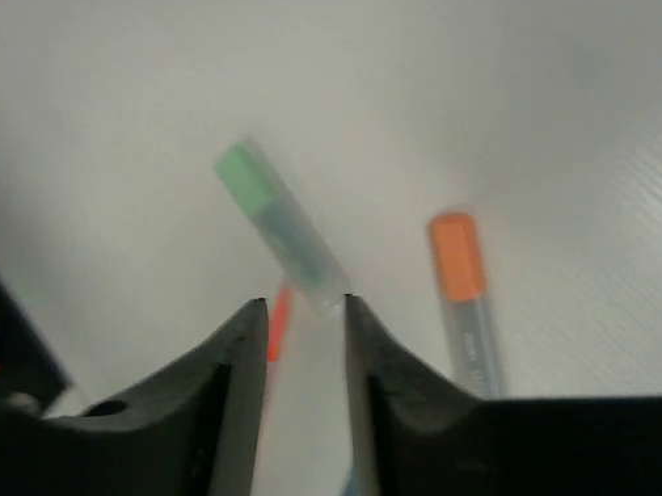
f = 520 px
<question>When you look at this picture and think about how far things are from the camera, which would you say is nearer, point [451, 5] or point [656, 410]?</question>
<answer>point [656, 410]</answer>
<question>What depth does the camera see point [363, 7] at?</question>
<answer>303 millimeters</answer>
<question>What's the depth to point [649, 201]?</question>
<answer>246 millimeters</answer>
